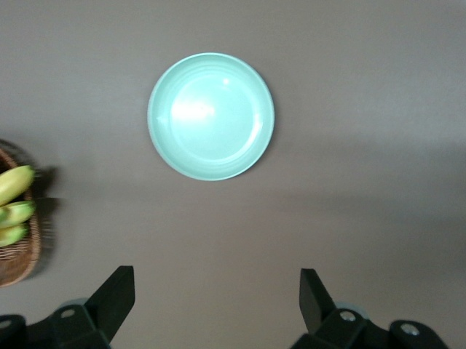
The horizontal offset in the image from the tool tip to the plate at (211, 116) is 3.0cm to the left.
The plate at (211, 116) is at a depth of 46.7cm.
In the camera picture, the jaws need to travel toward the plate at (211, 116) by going up.
